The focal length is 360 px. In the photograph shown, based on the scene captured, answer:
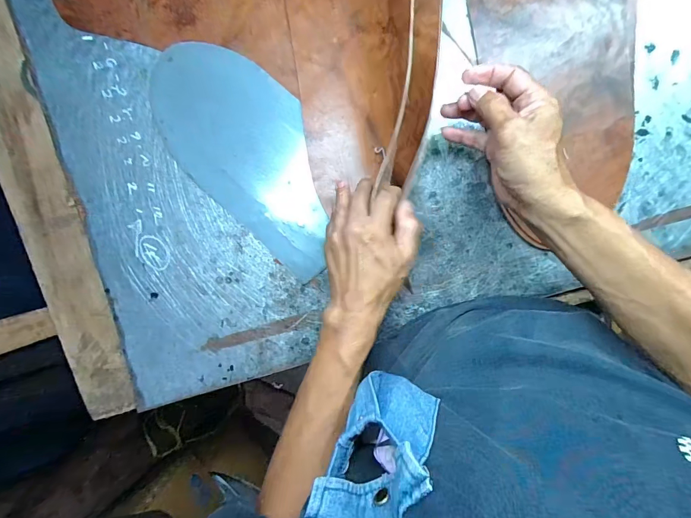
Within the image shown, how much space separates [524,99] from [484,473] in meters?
0.29

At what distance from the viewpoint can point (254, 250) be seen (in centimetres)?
44.0

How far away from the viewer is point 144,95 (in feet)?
1.41

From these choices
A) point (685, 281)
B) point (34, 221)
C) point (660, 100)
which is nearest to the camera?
point (685, 281)

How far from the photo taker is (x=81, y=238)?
0.44 m

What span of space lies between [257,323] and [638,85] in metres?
0.51

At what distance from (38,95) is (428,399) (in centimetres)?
54.8

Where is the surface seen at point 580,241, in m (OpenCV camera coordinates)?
(0.194, -0.014, 0.295)

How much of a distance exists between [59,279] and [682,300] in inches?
24.82

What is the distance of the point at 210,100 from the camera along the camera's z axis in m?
0.43

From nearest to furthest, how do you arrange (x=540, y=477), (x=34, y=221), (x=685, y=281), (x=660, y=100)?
(x=540, y=477)
(x=685, y=281)
(x=660, y=100)
(x=34, y=221)

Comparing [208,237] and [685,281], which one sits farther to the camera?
[208,237]

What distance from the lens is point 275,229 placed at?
43.5 centimetres

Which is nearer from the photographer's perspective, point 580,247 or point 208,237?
point 580,247

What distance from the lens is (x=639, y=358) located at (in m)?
0.31

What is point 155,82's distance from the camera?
427 mm

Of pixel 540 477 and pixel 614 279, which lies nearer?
pixel 540 477

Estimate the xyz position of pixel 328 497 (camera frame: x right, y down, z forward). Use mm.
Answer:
(-9, 124, 186)

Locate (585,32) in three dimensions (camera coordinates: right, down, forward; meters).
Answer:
(0.264, -0.249, 0.395)

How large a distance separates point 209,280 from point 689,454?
0.44 m

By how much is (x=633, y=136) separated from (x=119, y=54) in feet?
1.96

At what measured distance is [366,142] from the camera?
40.9 centimetres

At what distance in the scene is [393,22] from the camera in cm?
37.3
